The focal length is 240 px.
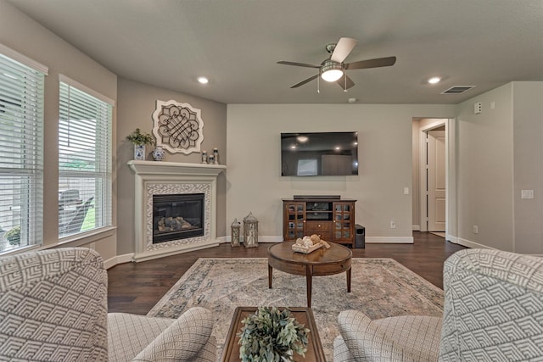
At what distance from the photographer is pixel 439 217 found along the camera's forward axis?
561 centimetres

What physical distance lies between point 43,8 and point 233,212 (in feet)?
11.6

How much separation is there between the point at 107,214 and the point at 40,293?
128 inches

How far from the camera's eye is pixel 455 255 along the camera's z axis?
73 centimetres

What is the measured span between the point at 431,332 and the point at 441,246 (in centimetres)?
386

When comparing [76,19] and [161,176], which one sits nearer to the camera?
[76,19]

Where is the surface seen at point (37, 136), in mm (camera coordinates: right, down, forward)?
(-2292, -433, 2334)

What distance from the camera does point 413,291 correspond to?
8.25 ft

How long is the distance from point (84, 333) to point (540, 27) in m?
3.98

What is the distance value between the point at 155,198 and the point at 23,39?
2267mm

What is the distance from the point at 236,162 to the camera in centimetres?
465

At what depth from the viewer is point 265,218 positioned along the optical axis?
4.62 metres

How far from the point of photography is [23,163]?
2.21 metres

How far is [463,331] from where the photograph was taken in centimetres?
67

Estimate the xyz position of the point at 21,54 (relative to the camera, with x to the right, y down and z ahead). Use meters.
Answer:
(-2.23, -1.13, 2.13)

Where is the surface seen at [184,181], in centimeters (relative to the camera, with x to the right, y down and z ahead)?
(-146, 0, 399)

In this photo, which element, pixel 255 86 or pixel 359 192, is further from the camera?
pixel 359 192

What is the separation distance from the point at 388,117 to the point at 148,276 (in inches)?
189

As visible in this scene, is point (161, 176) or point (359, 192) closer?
point (161, 176)

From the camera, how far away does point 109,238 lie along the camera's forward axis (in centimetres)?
327

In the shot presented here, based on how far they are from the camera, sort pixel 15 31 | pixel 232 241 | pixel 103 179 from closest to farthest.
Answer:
pixel 15 31
pixel 103 179
pixel 232 241

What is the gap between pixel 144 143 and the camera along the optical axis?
351cm

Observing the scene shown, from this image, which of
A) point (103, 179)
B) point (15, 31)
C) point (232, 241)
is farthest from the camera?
point (232, 241)
